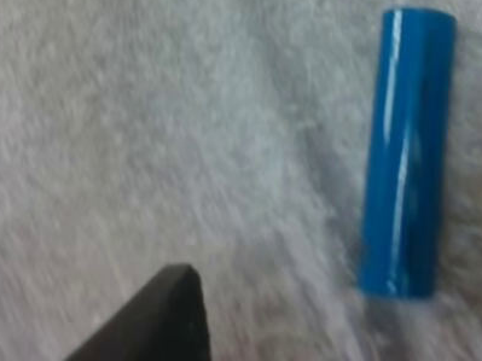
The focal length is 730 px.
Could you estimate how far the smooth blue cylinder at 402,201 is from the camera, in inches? Close to 6.5 inches.
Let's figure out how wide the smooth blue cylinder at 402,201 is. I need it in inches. Approximately 0.7 inches.
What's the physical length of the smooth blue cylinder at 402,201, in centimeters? It measures roughly 6.5 centimeters.
